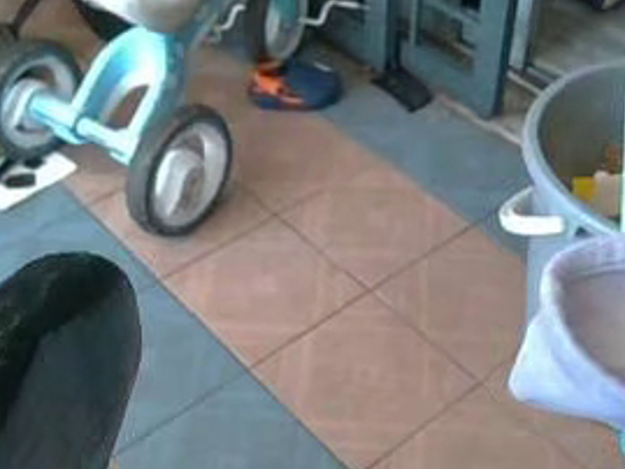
[request] Depth reading at point <212, 84>, in cm? Answer in JSON.
[reply] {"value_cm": 144}
[request] depth from camera for point <226, 437>
Answer in cm. Answer in JSON.
[reply] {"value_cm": 101}
[request] am i right that point <565, 117> is further from camera than point <166, 47>
Answer in JSON.
[reply] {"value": false}
